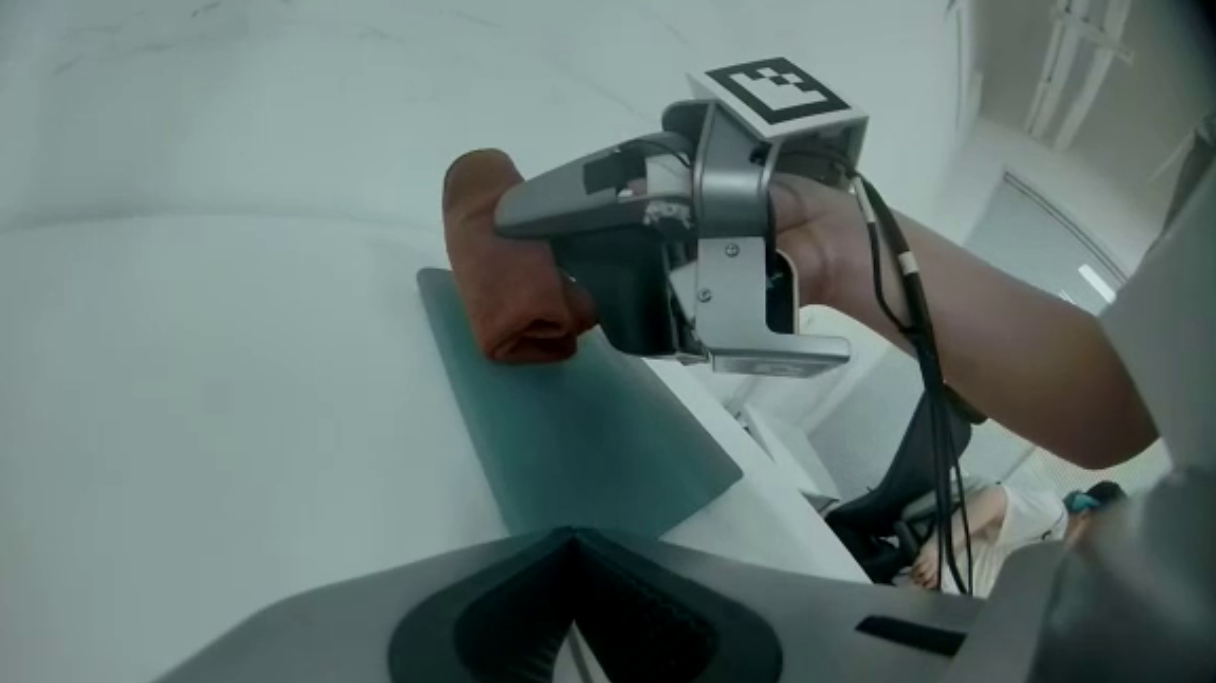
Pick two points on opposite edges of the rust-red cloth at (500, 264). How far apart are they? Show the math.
Real span ~ 5.3 cm
Endpoints: (458, 288), (541, 241)
Span in pixels = sqrt((541 - 458)**2 + (288 - 241)**2) = 95 px
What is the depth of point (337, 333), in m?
0.149
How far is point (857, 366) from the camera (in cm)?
173.9
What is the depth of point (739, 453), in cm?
22.4
